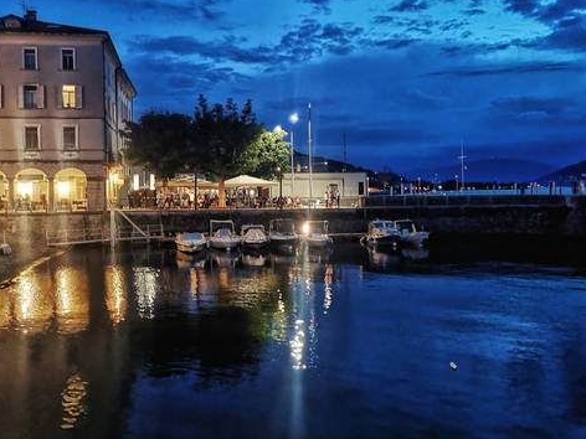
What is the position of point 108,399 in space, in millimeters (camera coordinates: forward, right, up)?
(15992, -4588, -4494)

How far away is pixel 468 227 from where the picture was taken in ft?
218

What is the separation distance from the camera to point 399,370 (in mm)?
18970

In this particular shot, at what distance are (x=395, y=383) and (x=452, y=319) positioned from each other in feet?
31.0

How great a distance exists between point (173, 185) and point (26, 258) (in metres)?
26.4

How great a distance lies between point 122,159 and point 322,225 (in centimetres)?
2213

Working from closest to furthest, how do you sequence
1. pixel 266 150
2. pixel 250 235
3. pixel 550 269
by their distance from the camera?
pixel 550 269 → pixel 250 235 → pixel 266 150

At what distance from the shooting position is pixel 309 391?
17048 mm

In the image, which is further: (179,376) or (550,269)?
(550,269)

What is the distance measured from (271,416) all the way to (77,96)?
47.2 metres

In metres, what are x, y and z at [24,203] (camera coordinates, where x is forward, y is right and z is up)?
(53.61, -22.74, 1.30)

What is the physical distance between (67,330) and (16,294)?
27.9 ft

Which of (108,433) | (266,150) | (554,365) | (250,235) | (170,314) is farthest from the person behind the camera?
(266,150)

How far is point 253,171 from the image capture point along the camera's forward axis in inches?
2599

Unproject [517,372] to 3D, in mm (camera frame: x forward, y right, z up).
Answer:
(18945, 6401, -4382)

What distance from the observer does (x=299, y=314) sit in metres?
27.2

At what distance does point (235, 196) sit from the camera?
72.7 meters

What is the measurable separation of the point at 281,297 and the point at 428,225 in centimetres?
3764

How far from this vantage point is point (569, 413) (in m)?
15.8

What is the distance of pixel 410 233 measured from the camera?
58760 millimetres

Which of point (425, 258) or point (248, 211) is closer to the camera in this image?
point (425, 258)

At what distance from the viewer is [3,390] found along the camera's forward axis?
54.2 feet

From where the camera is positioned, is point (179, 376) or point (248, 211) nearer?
point (179, 376)
